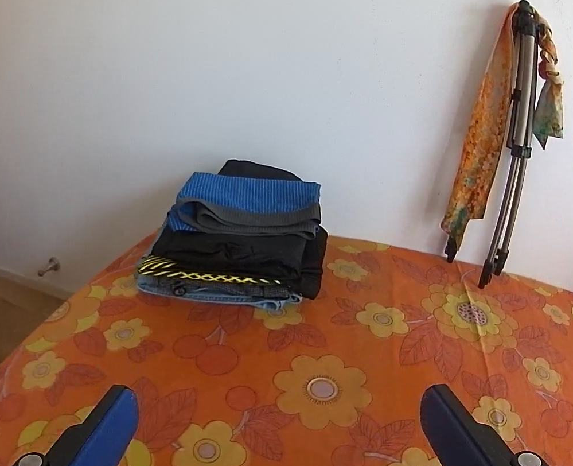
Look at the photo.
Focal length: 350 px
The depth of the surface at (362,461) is 26.8 centimetres.
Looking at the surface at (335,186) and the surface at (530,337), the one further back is the surface at (335,186).
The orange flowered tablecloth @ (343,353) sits 40.2 centimetres from the camera.
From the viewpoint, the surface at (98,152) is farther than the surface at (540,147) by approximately 23.2 centimetres.
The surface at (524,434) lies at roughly 28.3 centimetres from the camera.
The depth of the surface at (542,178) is 54.1 centimetres.
